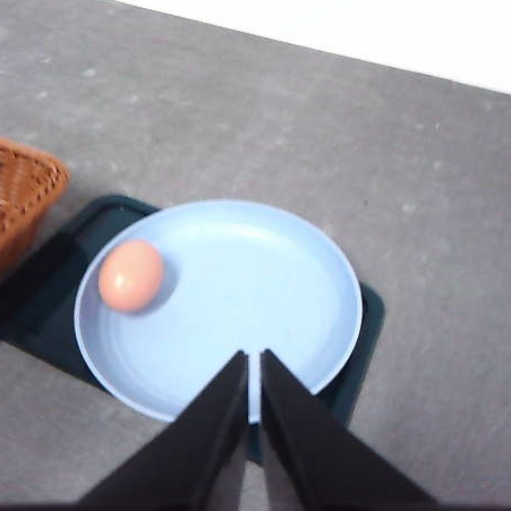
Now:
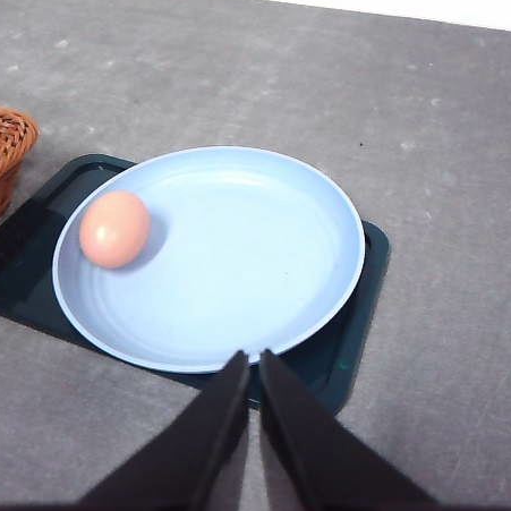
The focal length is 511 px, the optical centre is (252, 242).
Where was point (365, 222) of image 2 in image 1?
[363, 285]
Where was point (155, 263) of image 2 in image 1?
[167, 310]
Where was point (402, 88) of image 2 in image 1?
[409, 148]
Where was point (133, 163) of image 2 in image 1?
[151, 208]
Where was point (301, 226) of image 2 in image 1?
[305, 284]
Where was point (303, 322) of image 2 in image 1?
hidden
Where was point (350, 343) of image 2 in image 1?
[342, 405]
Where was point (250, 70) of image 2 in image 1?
[267, 117]
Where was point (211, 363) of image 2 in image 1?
hidden
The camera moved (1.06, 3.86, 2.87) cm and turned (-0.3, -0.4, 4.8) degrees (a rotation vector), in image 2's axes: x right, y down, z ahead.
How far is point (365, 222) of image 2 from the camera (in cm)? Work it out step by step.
Match in image 1: (363, 285)
Lens distortion: small
Without the rotation = (363, 285) rotated by (0.3, 0.4, -4.8) degrees = (370, 273)
Disparity in y = 273 - 222 = 51 px
Pixels from centre = 273 - 242 = 31 px
Depth = (focal length * move down - pixels from centre * move ahead) / disparity = (511 * 3.86 - 31 * 2.87) / 51 = (1972.46 - 88.97) / 51 = 1883.49 / 51 = 36.9 cm
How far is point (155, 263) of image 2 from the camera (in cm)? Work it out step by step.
Match in image 1: (167, 310)
Lens distortion: small
Without the rotation = (167, 310) rotated by (0.3, 0.4, -4.8) degrees = (177, 314)
Disparity in y = 314 - 263 = 51 px
Pixels from centre = 314 - 242 = 72 px
Depth = (focal length * move down - pixels from centre * move ahead) / disparity = (511 * 3.86 - 72 * 2.87) / 51 = (1972.46 - 206.64) / 51 = 1765.82 / 51 = 34.6 cm
